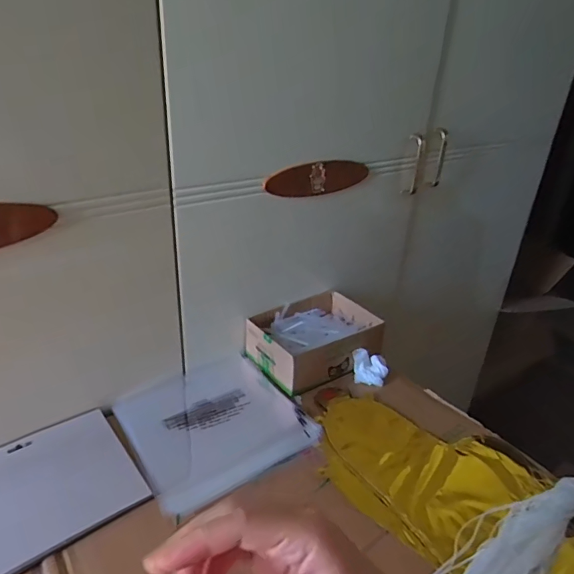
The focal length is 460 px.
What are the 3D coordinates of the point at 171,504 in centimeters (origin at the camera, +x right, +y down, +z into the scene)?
(-16.2, 30.4, 63.9)

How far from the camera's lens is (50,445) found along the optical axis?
0.562 m

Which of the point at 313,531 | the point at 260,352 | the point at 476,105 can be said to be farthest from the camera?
the point at 476,105

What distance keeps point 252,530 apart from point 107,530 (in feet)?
1.087

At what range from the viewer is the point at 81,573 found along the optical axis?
42.8 centimetres

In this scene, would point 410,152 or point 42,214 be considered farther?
point 410,152

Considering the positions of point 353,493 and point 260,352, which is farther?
point 260,352

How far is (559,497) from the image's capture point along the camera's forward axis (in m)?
0.512

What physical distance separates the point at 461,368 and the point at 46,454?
1.049 m

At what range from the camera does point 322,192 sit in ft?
2.345

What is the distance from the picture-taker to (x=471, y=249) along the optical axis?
1.393m

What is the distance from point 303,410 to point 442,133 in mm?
569

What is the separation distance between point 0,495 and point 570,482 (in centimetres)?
64.6

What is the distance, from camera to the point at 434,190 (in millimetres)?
1453

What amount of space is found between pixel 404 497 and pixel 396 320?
748mm

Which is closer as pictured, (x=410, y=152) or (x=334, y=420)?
(x=334, y=420)

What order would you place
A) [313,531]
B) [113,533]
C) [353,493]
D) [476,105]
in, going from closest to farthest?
[313,531], [113,533], [353,493], [476,105]

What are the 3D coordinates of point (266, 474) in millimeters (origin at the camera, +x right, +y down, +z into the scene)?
(-25, 223, 546)

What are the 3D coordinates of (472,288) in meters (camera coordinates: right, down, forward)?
(0.577, 0.005, 1.421)

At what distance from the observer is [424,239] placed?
58.99 inches

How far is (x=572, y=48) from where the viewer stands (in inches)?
40.82

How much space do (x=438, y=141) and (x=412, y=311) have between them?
518 millimetres

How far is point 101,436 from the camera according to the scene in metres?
0.577
